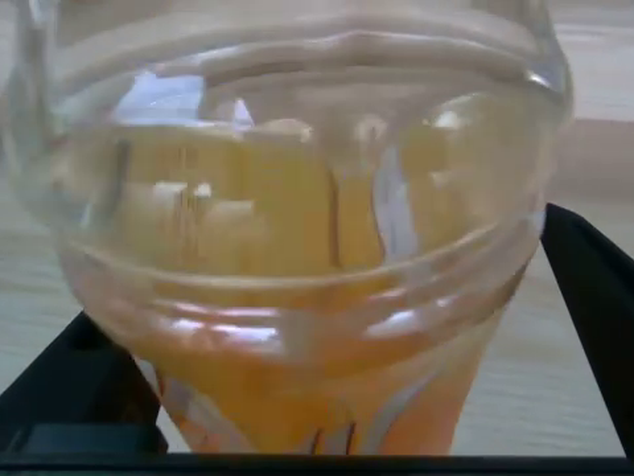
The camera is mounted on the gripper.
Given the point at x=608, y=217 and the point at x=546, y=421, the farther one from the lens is the point at x=608, y=217.
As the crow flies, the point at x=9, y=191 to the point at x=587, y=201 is 43.8 centimeters.
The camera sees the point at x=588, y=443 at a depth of 17.3 centimeters.
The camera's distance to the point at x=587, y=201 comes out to 28.9 centimeters.
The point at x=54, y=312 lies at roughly 25.4 centimeters from the camera.
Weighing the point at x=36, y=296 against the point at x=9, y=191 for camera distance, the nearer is the point at x=36, y=296.
